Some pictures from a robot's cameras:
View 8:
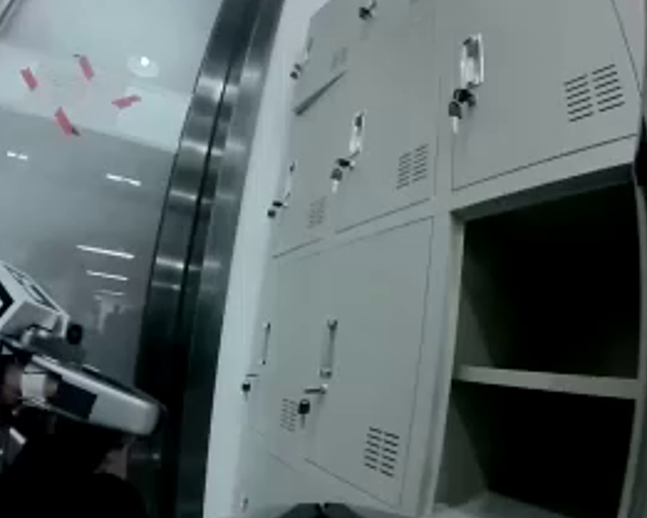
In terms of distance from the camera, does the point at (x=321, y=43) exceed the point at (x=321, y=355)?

yes

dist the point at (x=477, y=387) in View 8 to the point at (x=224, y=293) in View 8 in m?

roughly 0.680 meters

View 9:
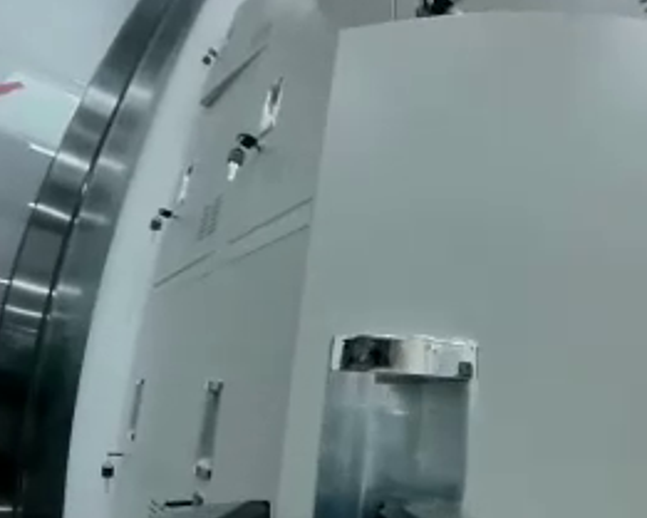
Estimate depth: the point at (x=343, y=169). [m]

roughly 0.138 meters

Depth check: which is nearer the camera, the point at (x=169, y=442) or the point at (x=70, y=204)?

the point at (x=169, y=442)

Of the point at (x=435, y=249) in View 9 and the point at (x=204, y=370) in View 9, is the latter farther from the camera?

yes

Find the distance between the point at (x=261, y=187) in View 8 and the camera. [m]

roughly 1.069 meters

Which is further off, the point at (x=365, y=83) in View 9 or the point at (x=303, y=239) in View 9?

the point at (x=303, y=239) in View 9

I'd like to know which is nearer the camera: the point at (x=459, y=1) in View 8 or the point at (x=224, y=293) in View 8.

the point at (x=459, y=1) in View 8

